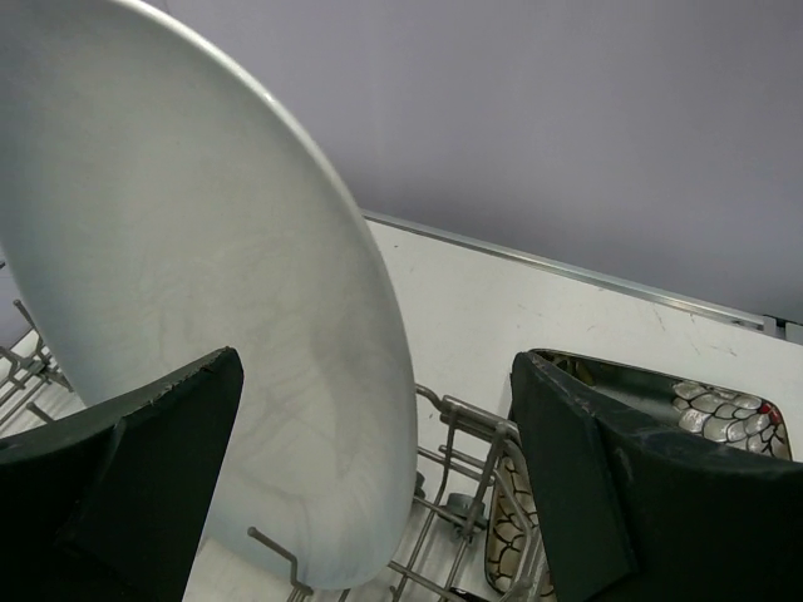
**How far to go forward till I'm level with the smooth white ceramic plate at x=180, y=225?
[A] 5 centimetres [B] 3 centimetres**
[A] 5 centimetres

**Determine if the smooth white ceramic plate is positioned left of the end effector.
[A] No [B] Yes**
[B] Yes

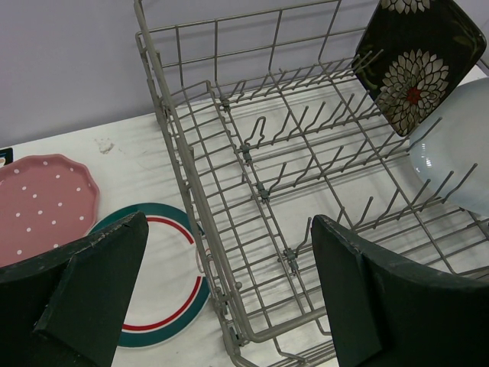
**How far to go forward till I'm level with the dark floral plate at x=430, y=43?
[A] 9 centimetres [B] 35 centimetres [C] 68 centimetres [D] 18 centimetres**
[B] 35 centimetres

**Determine if the dark floral plate at x=430, y=43 is positioned left of the end effector.
[A] Yes [B] No**
[B] No

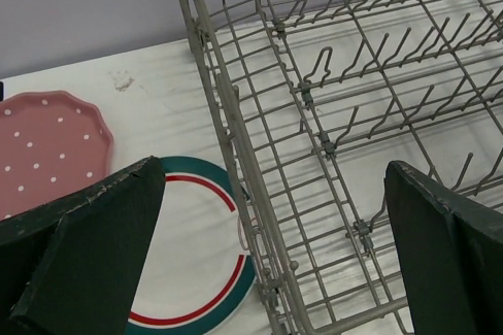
**How far to go forward till I'm level with the teal-and-red-rimmed round plate at x=197, y=277?
[A] 6 centimetres [B] 23 centimetres [C] 12 centimetres [D] 3 centimetres**
[A] 6 centimetres

**Determine if the pink dotted plate at x=37, y=146 is positioned left of the end effector.
[A] Yes [B] No**
[A] Yes

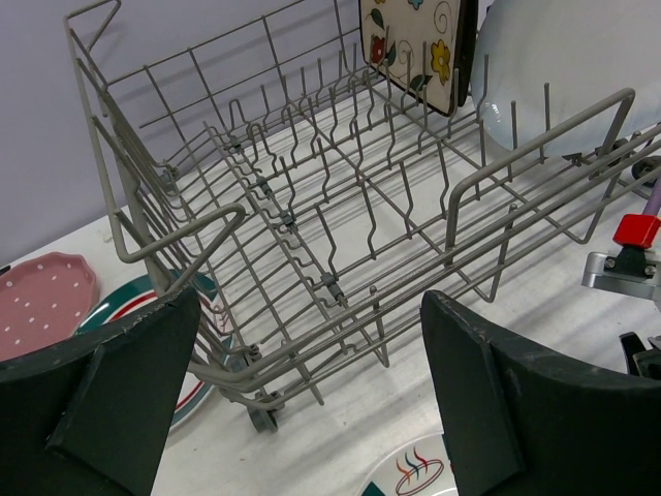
**Determine if the round plate at x=418, y=469 is positioned left of the end effector.
[A] Yes [B] No**
[B] No

